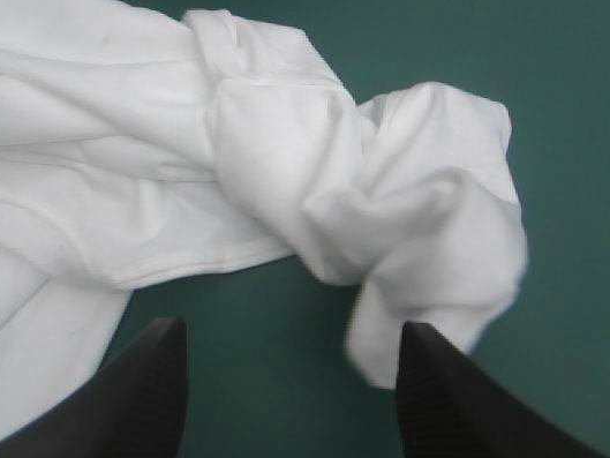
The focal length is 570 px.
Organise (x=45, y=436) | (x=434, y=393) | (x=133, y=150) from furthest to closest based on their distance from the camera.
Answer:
(x=133, y=150) > (x=434, y=393) > (x=45, y=436)

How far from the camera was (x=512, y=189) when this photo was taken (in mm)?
220

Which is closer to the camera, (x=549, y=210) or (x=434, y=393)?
(x=434, y=393)

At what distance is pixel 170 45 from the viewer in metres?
0.233

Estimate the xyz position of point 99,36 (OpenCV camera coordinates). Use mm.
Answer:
(-85, -80, 234)

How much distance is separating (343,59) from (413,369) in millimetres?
166

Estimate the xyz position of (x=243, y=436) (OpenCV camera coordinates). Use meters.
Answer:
(-0.026, 0.089, 0.248)

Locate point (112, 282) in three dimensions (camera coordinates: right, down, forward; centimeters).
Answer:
(-8.1, 2.2, 23.7)

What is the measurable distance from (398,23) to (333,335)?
134mm

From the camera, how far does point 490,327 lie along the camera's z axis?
0.234 meters

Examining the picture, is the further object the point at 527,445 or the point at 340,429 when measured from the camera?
the point at 340,429

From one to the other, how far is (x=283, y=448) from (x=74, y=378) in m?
0.097

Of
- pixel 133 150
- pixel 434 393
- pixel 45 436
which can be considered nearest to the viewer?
pixel 45 436

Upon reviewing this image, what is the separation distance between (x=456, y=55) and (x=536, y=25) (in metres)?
0.033

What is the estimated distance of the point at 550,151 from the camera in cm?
23.2

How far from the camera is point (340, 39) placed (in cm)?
24.2

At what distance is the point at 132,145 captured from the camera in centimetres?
22.9

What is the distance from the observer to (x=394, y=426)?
239 mm

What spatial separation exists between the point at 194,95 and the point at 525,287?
0.152m

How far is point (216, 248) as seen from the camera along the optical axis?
242 millimetres

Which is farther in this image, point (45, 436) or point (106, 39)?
point (106, 39)

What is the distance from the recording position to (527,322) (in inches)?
9.18

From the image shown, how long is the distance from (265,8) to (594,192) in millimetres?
155
